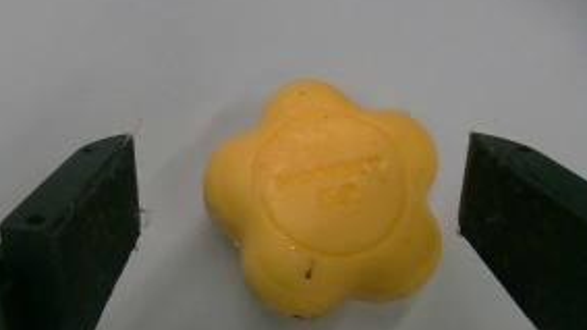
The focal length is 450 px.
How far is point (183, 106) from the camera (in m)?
0.16
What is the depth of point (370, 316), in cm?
13.2
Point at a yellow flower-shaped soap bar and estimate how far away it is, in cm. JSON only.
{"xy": [318, 181], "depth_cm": 11.1}
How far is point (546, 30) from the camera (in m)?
0.17
